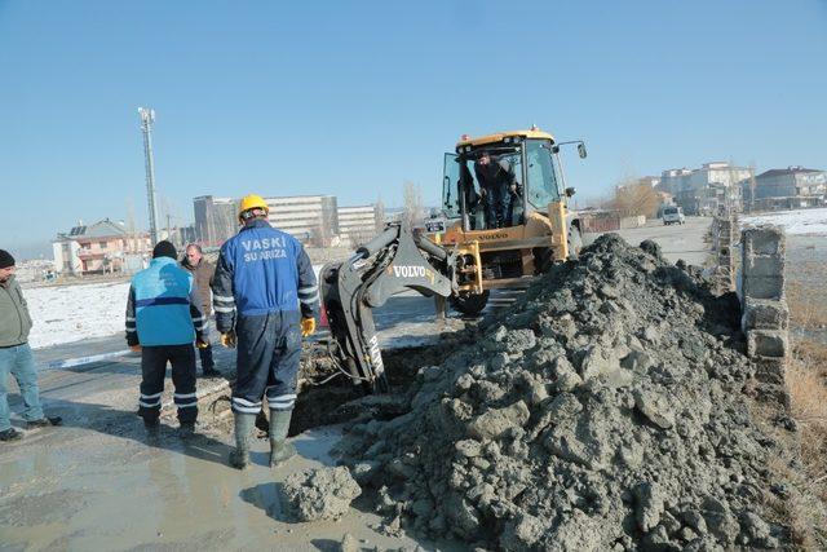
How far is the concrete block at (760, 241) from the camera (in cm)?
521.5
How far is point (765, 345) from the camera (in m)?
4.996
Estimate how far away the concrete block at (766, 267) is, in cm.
520.7
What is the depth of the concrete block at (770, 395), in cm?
490.6
